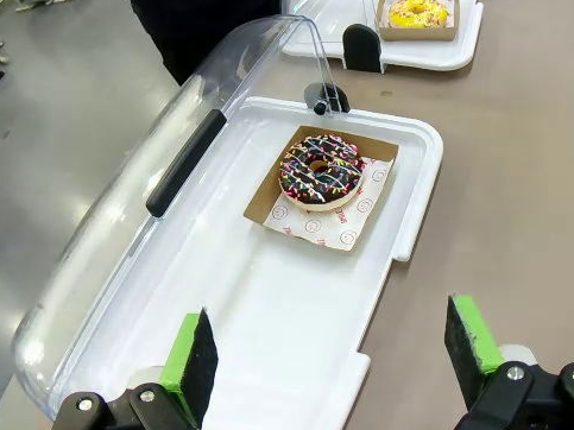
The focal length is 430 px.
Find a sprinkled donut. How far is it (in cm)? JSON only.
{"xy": [321, 169], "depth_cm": 46.9}
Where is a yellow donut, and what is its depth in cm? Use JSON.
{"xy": [416, 12], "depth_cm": 63.9}
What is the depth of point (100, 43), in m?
2.746
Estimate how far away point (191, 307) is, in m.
0.438
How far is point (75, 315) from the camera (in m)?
0.271
